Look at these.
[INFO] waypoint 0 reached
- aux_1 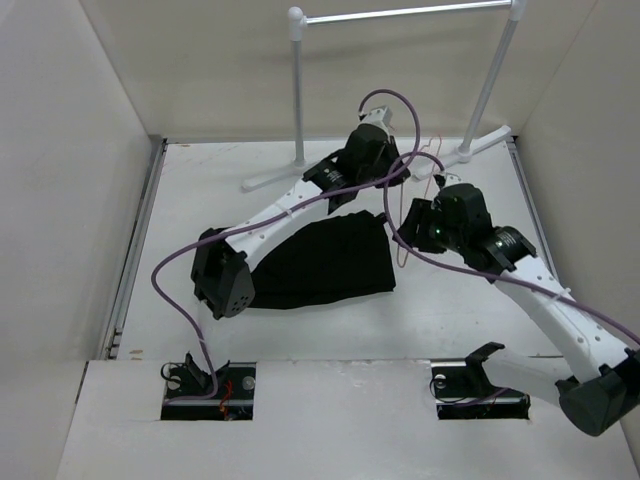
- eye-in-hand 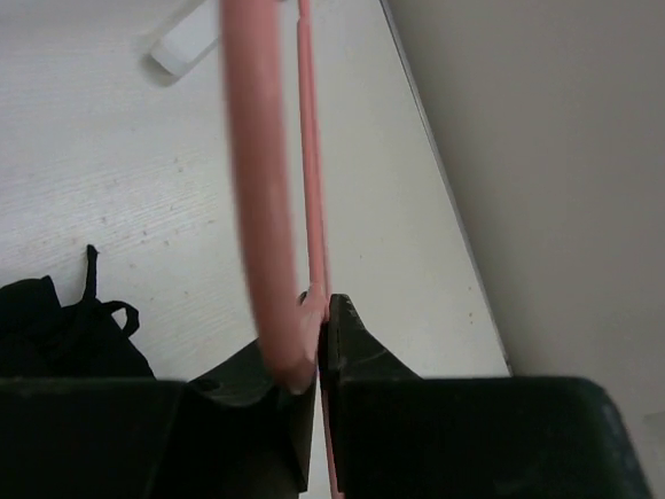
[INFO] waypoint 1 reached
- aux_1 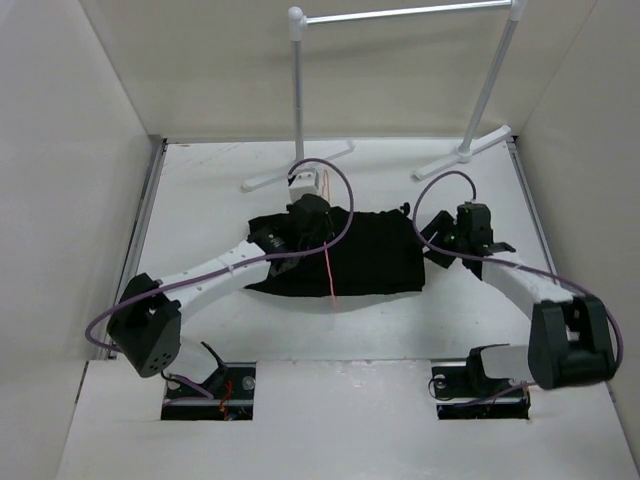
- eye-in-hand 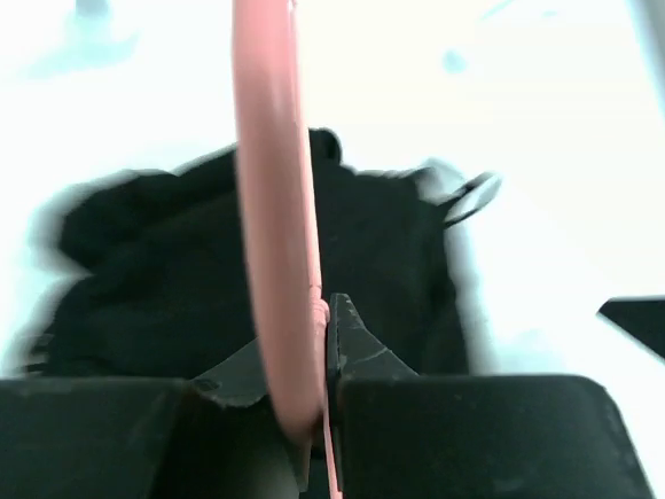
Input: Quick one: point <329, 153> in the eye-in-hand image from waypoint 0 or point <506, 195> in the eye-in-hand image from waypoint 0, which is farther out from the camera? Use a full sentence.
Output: Seen from the camera, of point <506, 195> in the eye-in-hand image from waypoint 0 and point <329, 153> in the eye-in-hand image from waypoint 0 the further one is point <506, 195> in the eye-in-hand image from waypoint 0.
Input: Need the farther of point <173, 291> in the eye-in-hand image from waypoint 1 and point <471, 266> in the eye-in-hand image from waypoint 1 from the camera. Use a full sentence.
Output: From the camera's viewpoint, the farther of point <173, 291> in the eye-in-hand image from waypoint 1 and point <471, 266> in the eye-in-hand image from waypoint 1 is point <471, 266> in the eye-in-hand image from waypoint 1.
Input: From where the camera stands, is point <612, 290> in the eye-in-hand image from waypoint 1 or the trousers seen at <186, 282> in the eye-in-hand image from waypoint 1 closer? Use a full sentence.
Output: Out of point <612, 290> in the eye-in-hand image from waypoint 1 and the trousers seen at <186, 282> in the eye-in-hand image from waypoint 1, closest to the camera is the trousers seen at <186, 282> in the eye-in-hand image from waypoint 1.
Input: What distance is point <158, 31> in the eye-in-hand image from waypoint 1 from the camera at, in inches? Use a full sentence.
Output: Relative to the camera, point <158, 31> in the eye-in-hand image from waypoint 1 sits at a depth of 16.7 inches.
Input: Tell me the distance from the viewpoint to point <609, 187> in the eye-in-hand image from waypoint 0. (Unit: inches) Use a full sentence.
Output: Point <609, 187> in the eye-in-hand image from waypoint 0 appears at a camera distance of 19.4 inches.
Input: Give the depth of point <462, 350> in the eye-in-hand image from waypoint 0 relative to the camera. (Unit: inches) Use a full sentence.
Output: The distance between the lens and point <462, 350> in the eye-in-hand image from waypoint 0 is 22.4 inches.
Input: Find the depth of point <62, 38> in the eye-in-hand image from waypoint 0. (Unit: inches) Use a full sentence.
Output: As far as I can tell, point <62, 38> in the eye-in-hand image from waypoint 0 is 13.5 inches from the camera.
